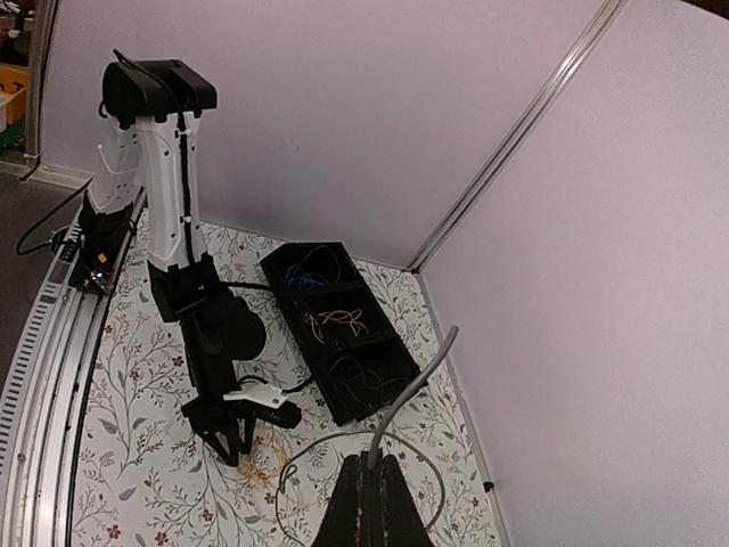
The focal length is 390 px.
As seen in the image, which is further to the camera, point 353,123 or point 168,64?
point 353,123

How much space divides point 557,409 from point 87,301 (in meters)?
0.840

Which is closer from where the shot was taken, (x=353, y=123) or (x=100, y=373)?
(x=100, y=373)

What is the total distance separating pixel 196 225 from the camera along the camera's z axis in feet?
1.365

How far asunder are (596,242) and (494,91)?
391mm

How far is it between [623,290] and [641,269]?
4.8 centimetres

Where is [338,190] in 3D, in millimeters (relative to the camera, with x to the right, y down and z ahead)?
(-63, -184, 884)

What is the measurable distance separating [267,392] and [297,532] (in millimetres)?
225

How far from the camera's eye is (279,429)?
0.568 meters

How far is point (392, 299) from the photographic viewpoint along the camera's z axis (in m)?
0.928

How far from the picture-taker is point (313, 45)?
630 mm

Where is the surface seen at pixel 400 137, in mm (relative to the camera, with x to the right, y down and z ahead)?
(74, -290, 809)

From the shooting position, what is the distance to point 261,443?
0.537m

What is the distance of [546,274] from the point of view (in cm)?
71.1

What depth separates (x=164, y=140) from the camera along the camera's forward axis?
35.1cm

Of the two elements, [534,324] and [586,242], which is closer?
[586,242]

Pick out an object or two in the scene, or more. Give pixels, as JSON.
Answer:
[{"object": "grey cable", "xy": [412, 386]}]

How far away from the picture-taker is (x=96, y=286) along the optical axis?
1.802 feet
